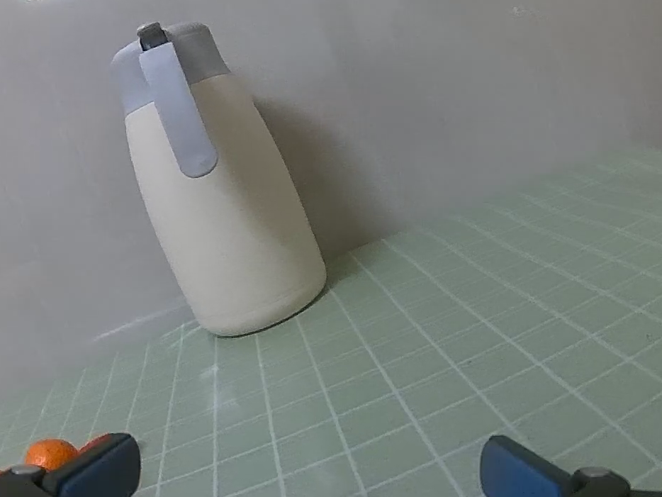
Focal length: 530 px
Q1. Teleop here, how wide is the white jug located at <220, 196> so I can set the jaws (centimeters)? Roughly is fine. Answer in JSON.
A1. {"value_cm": 12}

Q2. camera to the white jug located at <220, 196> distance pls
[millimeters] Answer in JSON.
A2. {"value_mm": 397}

